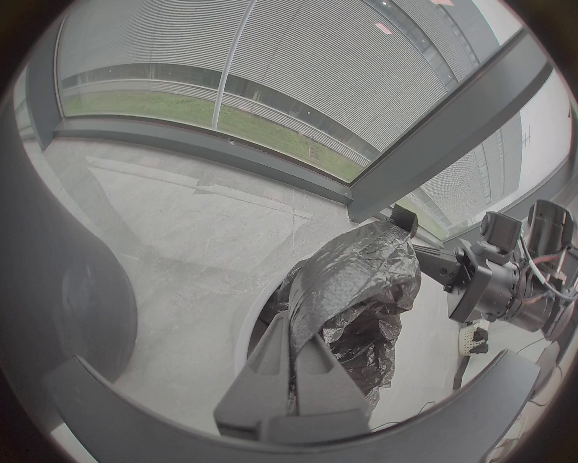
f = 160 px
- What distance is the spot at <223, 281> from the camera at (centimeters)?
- About 34.0 centimeters.
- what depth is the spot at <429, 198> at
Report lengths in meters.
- About 0.774 meters.
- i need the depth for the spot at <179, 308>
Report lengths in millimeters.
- About 272 millimeters.
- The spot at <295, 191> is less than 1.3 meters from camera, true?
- Yes.
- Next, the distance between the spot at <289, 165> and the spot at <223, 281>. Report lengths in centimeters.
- About 44.0 centimeters.
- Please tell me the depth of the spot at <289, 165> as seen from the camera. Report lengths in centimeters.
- About 54.4 centimeters.
